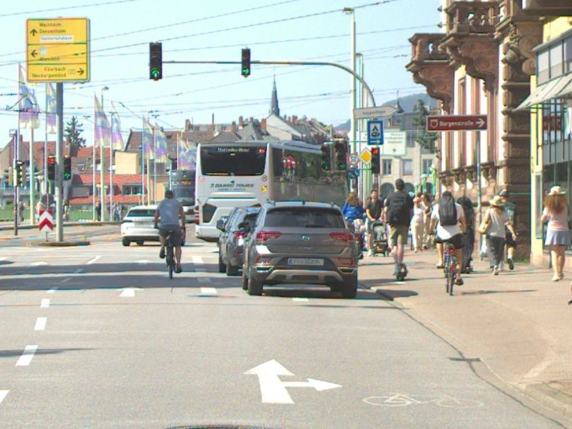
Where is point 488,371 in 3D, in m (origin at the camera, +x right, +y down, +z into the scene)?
(1.89, 1.45, 22.26)

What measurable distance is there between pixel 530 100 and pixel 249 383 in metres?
38.8

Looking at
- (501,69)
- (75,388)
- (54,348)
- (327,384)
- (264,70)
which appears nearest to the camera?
(75,388)

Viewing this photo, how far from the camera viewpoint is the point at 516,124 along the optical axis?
201 ft

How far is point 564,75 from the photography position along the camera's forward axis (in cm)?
5042

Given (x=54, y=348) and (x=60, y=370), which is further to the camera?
(x=54, y=348)

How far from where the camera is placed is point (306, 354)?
23.4 metres

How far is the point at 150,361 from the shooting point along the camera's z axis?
22.0 metres

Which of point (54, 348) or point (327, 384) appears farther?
point (54, 348)

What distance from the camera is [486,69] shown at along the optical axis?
6142 centimetres

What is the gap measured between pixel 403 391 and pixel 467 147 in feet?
170

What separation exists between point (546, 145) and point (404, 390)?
39.0 m

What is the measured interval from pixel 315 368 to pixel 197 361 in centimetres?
110

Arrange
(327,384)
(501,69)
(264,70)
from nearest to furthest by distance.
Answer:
(327,384)
(501,69)
(264,70)

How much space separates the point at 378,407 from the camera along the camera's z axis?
17891mm

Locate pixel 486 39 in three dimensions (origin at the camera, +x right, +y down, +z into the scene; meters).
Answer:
(5.00, -4.32, 59.56)

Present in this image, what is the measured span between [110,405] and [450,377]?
4.69 m

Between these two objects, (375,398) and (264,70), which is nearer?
(375,398)

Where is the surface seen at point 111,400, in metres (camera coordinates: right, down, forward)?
(-1.31, 1.38, 17.79)

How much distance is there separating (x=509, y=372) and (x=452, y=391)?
2.97 m

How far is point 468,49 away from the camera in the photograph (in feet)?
227

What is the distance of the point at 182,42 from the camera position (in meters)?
72.7

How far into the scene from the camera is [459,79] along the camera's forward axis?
6920 centimetres
